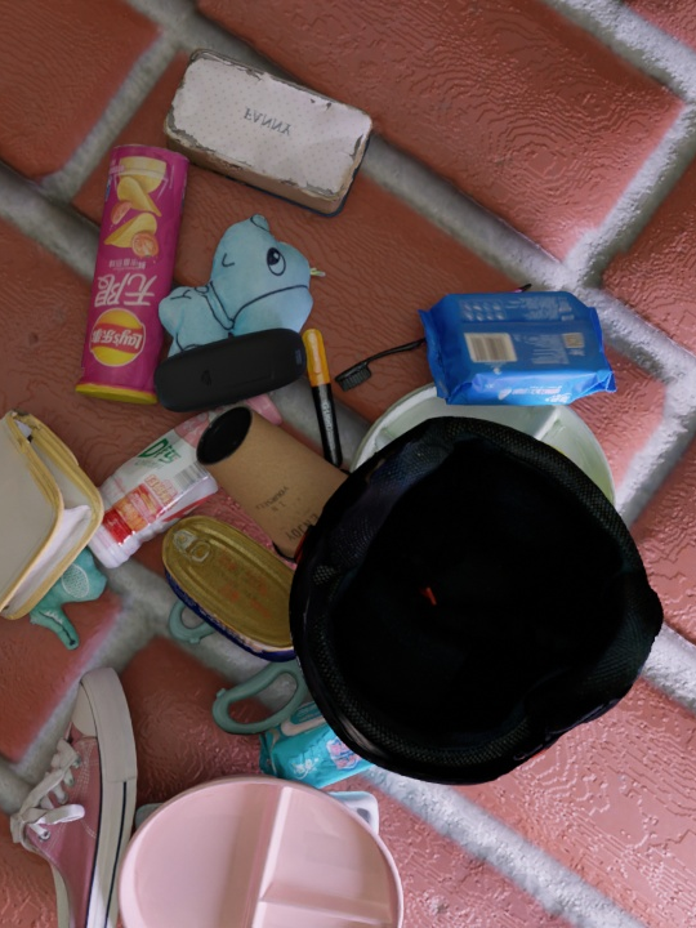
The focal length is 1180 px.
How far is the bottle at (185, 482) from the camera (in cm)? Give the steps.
Opposite edges: (88, 544), (274, 404)
Actual span across the line of sight ~ 19.9 cm
Span in the image = sqrt((274 - 88)**2 + (544 - 404)**2) = 233 px
Distance from the camera = focal length * actual span / span in the image = 1180 * 19.9 / 233 = 100.8 cm
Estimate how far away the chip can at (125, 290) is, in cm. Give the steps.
Opposite edges: (151, 146), (114, 401)
Actual span across the line of sight ~ 22.1 cm
Span in the image = sqrt((151 - 114)**2 + (401 - 146)**2) = 258 px
Distance from the camera = focal length * actual span / span in the image = 1180 * 22.1 / 258 = 101.1 cm
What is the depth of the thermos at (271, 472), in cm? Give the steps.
Opposite edges: (202, 433), (318, 517)
Actual span across the line of sight ~ 11.7 cm
Span in the image = sqrt((318 - 202)**2 + (517 - 433)**2) = 143 px
Distance from the camera = focal length * actual span / span in the image = 1180 * 11.7 / 143 = 96.5 cm
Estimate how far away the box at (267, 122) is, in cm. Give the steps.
Opposite edges: (173, 96), (358, 170)
Actual span across the line of sight ~ 17.1 cm
Span in the image = sqrt((358 - 173)**2 + (170 - 96)**2) = 199 px
Distance from the camera = focal length * actual span / span in the image = 1180 * 17.1 / 199 = 101.4 cm
